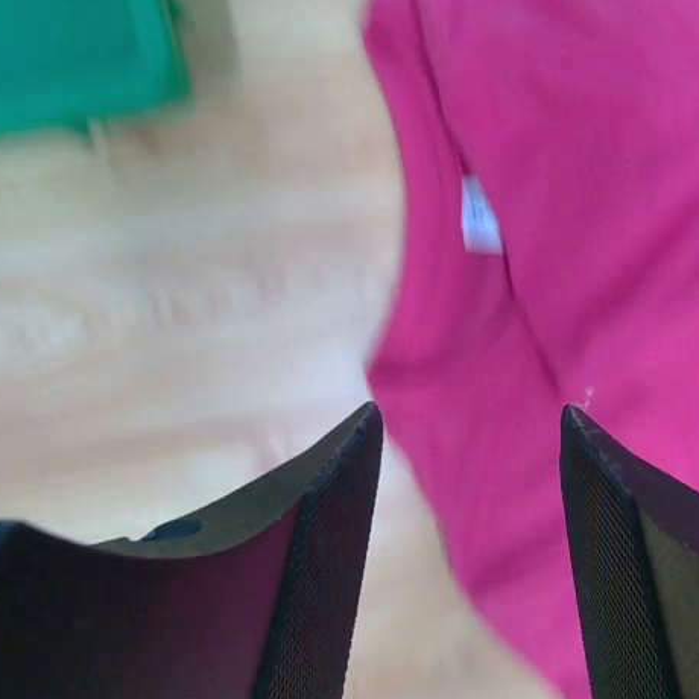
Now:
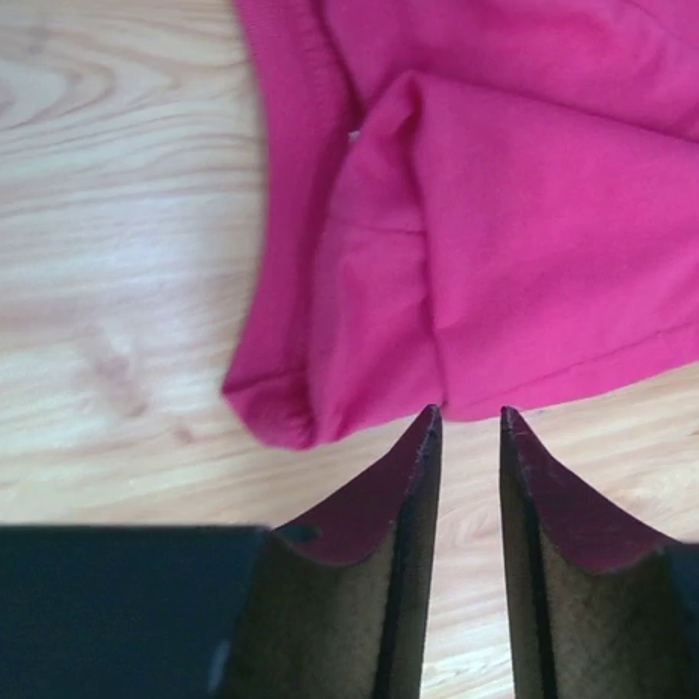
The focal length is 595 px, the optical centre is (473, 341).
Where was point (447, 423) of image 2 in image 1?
hidden
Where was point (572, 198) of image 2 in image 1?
[605, 358]
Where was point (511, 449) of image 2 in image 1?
on the gripper
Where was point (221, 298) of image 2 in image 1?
hidden
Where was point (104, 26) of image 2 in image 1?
[292, 270]
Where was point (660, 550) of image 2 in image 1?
on the gripper
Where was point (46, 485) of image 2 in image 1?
hidden
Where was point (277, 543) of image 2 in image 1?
on the gripper
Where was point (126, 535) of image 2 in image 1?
on the gripper
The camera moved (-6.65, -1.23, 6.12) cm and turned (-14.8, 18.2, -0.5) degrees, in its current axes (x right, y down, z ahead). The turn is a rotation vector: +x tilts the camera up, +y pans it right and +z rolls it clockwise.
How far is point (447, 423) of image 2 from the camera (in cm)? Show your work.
In image 1: hidden, so can't triangulate
Depth ≈ 26.5 cm
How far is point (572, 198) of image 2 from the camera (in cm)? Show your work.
In image 1: (605, 358)
Lens distortion: small
Without the rotation = (605, 358) rotated by (14.8, -18.2, 0.5) degrees = (414, 202)
Disparity in x = 414 - 572 = -158 px
Pixels from centre = 414 - 473 = -59 px
Depth = (focal length × move right - pixels from centre × move ahead) / disparity = (595 × (-6.65) - (-59) × 6.12) / (-158) = (-3956.75 - (-361.08)) / (-158) = -3595.67 / (-158) = 22.8 cm
